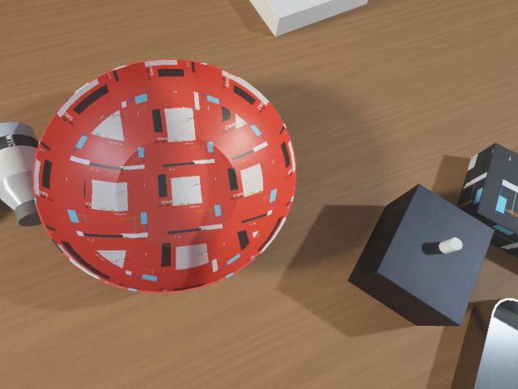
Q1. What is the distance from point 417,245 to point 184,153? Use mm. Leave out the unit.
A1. 257

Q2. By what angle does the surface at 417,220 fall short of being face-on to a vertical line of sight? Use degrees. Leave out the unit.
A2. 0

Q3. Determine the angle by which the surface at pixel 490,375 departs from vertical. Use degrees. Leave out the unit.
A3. 90

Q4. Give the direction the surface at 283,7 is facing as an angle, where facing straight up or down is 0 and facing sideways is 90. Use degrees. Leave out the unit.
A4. 0

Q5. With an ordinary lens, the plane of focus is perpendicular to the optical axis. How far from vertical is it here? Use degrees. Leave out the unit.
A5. 68

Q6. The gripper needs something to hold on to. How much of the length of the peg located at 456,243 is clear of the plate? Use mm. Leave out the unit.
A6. 16

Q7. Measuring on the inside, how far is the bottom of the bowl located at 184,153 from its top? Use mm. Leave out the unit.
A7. 66

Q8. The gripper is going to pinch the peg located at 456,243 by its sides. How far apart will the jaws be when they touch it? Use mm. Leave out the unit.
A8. 11

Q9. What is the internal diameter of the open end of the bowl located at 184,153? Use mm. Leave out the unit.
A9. 226

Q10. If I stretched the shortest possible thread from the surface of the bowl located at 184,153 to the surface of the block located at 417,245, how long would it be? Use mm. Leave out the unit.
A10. 92

